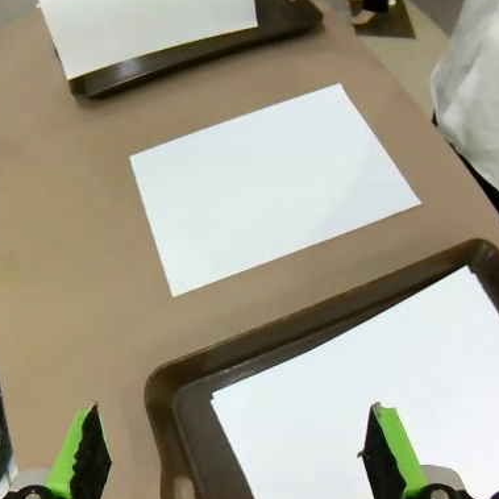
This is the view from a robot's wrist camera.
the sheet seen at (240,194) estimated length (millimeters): 294
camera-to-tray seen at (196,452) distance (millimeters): 421
